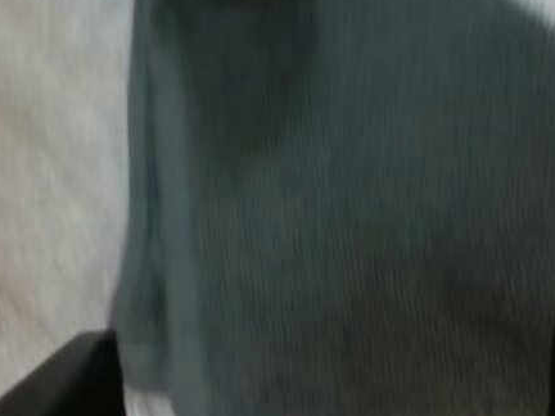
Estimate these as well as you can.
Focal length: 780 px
**For this image, determine the depth of point 248,225. Answer in mm.**
282

**How far off is point 370,208 from whoever took this picture (mm)?**
271

**Does the camera see point 404,301 at a greater distance than point 67,185? Return a boolean.**
false

**What depth does the camera see point 475,80 at (mm)?**
271

**Along the viewing direction, how far away is point 549,249 (mm)?**
254

